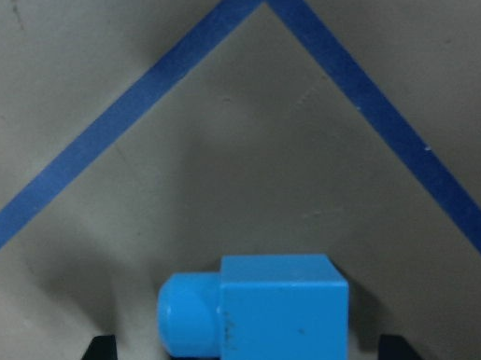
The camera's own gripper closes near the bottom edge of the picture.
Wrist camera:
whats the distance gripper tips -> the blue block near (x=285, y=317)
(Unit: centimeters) 4.1
